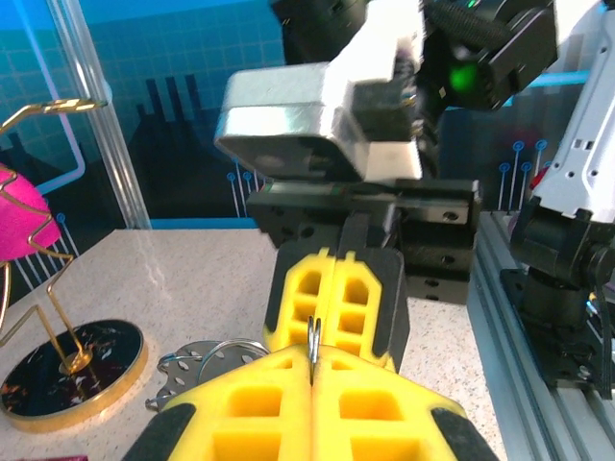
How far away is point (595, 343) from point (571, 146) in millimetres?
213

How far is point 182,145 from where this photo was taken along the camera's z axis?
2.589 ft

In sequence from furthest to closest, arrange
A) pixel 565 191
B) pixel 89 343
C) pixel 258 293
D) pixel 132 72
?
pixel 132 72 > pixel 258 293 > pixel 89 343 > pixel 565 191

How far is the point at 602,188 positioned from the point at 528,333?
0.583 ft

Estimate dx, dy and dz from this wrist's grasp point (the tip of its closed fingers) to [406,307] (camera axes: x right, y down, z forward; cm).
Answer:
(3.8, -0.3, 5.6)

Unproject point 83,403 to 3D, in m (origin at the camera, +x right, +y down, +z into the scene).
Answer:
(-0.235, 0.182, 0.388)

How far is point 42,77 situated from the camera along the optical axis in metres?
0.663

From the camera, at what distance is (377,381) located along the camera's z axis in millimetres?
73

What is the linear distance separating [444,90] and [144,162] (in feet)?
2.501

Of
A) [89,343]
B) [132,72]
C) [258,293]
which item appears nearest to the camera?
[89,343]

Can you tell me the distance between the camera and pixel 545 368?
0.377 m

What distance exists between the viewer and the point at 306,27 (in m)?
0.172

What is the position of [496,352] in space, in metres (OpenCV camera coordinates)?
(0.212, 0.138, 0.417)

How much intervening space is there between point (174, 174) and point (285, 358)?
2.662 ft

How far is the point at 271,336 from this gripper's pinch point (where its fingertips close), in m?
0.057

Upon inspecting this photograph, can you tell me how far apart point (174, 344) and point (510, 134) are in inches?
25.04

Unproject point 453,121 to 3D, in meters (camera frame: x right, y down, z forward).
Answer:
(0.257, -0.191, 0.657)

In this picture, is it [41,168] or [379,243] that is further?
[41,168]

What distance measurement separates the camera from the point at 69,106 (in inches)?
11.82

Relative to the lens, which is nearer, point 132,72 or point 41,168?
point 41,168

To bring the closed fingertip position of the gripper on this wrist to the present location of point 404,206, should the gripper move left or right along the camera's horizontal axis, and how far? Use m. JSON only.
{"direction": "right", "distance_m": 0.039}

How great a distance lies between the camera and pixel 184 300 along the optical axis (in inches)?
22.32

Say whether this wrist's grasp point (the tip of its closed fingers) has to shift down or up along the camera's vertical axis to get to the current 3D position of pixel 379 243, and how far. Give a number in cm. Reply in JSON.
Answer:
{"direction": "up", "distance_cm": 2.9}

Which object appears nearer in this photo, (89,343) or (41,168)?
(89,343)

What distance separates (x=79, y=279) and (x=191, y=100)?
39.5cm

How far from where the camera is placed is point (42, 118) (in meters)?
0.664

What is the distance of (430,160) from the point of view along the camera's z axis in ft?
0.615
